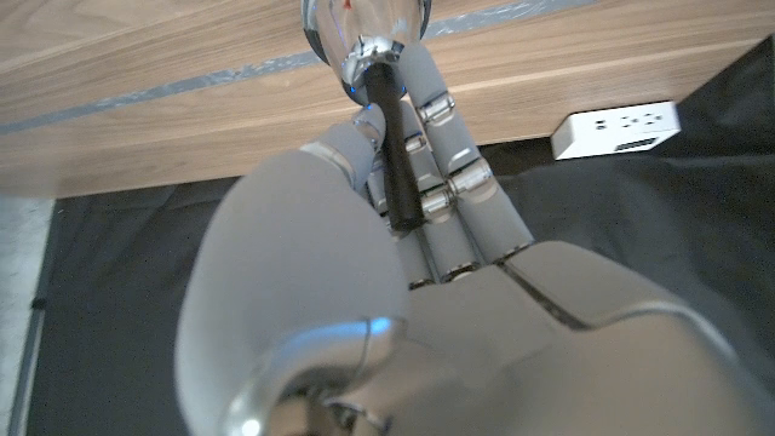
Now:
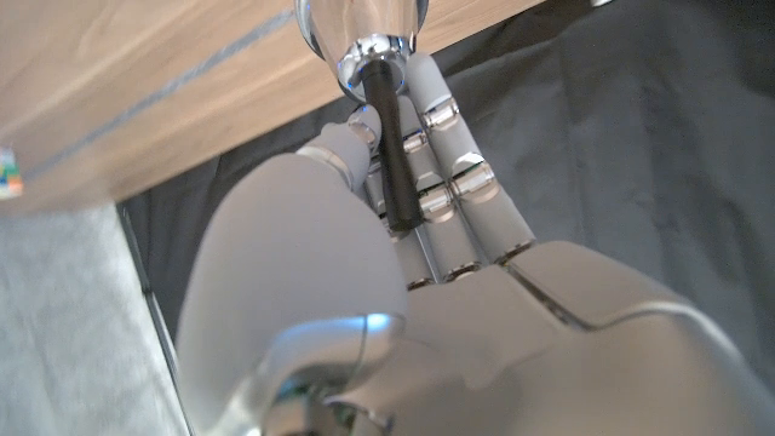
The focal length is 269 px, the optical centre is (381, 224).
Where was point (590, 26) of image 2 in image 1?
[547, 176]
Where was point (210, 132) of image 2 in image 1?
[161, 160]
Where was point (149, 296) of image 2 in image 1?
[39, 309]
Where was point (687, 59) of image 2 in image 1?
[637, 235]
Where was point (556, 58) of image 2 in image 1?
[513, 195]
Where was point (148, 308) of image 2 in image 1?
[29, 323]
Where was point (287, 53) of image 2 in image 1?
[240, 111]
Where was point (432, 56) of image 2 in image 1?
hidden
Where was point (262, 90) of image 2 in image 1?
[216, 136]
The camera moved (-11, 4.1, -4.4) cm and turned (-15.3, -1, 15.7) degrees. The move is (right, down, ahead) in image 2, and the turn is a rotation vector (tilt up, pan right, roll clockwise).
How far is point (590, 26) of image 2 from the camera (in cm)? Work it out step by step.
Same point in image 1: (547, 176)
Lens distortion: small, but non-square pixels can throw off triangulation
Depth by eye ≈ 46.5 cm
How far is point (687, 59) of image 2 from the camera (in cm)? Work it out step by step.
Same point in image 1: (637, 235)
Lens distortion: small, but non-square pixels can throw off triangulation
Depth by eye ≈ 43.5 cm
